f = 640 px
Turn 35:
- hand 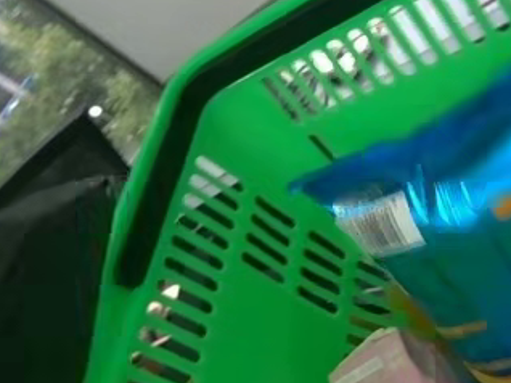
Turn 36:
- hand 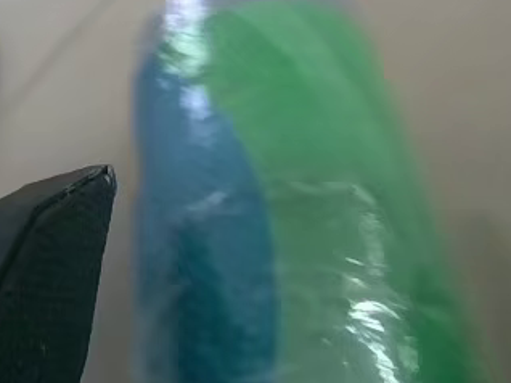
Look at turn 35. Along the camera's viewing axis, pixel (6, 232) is 0.07 m out.
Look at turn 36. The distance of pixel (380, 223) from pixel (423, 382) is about 0.02 m.
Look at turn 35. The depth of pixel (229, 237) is 0.31 m.
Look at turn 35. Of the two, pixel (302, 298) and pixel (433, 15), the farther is pixel (302, 298).
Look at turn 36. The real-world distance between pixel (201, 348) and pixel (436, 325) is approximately 0.03 m.
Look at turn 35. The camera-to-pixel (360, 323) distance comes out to 0.34 m.
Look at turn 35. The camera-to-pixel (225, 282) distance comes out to 0.30 m.
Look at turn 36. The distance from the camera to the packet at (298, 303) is 0.08 m.
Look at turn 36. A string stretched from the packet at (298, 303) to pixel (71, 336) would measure 0.03 m.
